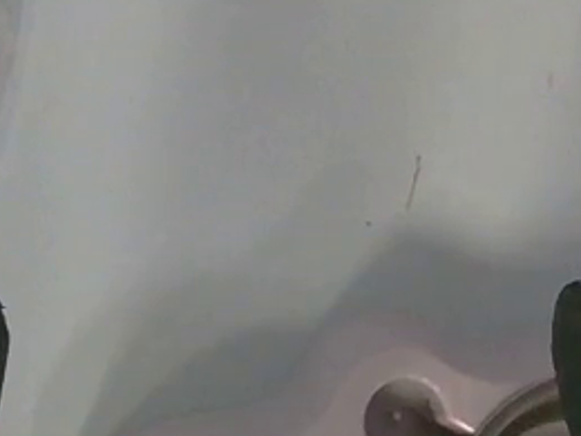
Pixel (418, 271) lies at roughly 44 cm from the camera.
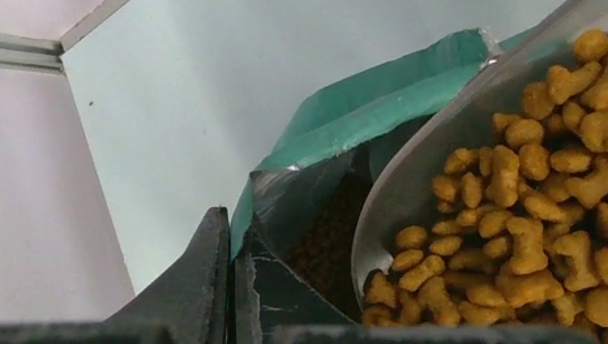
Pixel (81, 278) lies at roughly 61 cm from the camera.
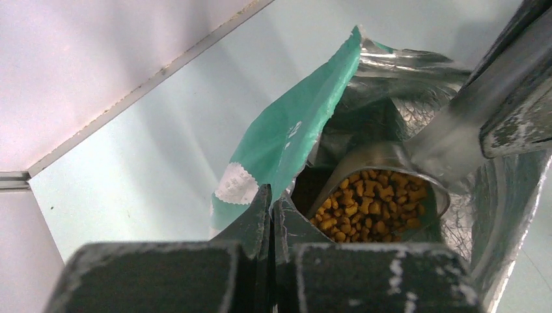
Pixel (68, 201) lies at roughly 53 cm from the camera.
